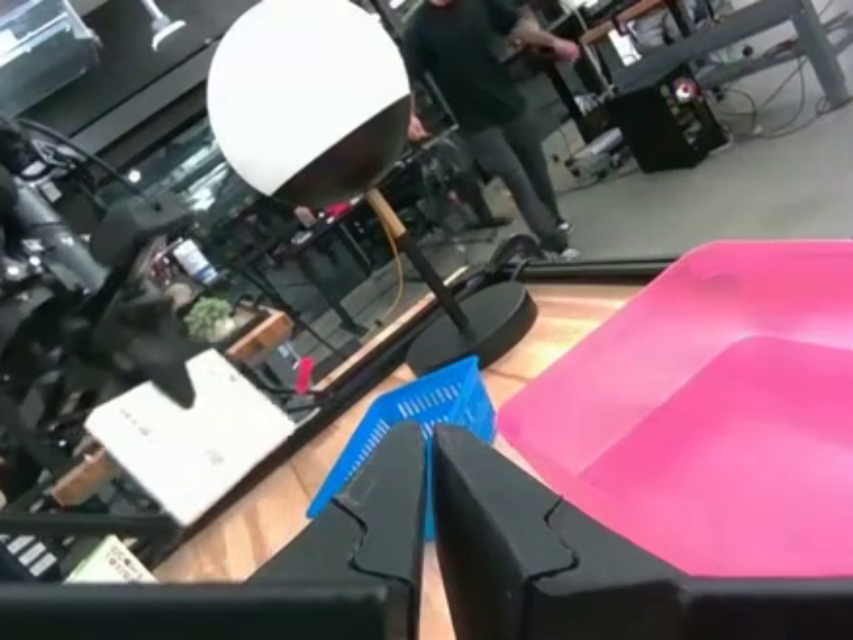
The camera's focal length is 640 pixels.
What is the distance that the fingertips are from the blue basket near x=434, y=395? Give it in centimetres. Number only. 43
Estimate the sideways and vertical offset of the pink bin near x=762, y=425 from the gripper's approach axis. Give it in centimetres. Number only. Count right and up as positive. 20, -10
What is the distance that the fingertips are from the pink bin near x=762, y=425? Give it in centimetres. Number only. 31
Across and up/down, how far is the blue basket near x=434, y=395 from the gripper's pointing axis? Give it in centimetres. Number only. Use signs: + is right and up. 4, -17
